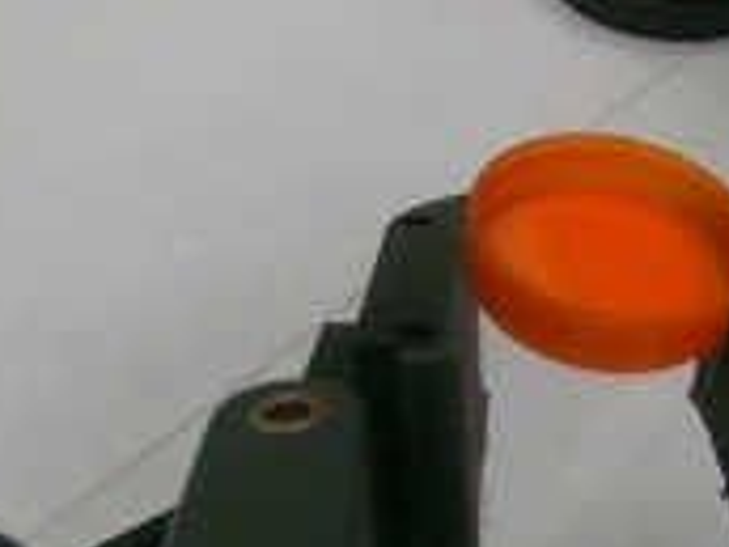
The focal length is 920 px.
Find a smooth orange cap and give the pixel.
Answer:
(612, 252)

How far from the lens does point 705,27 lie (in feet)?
0.680

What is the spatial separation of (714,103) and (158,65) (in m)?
0.125

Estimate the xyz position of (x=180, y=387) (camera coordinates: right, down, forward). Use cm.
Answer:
(-3.1, 2.0, 16.9)

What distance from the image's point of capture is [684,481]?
14.5cm

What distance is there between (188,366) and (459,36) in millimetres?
102

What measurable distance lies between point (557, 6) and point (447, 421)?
0.167 meters

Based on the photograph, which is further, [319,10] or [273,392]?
[319,10]

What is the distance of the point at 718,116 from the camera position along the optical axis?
0.196m

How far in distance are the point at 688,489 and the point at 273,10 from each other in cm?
15.0

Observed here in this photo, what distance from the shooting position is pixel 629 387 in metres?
0.158

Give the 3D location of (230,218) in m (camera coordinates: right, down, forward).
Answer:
(-0.025, -0.010, 0.192)

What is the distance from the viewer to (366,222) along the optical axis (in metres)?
0.188

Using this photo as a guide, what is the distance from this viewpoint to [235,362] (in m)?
0.170

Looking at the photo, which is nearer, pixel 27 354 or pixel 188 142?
pixel 27 354

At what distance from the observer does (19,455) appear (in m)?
0.164

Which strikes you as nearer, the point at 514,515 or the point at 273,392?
the point at 273,392

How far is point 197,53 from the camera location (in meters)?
0.225
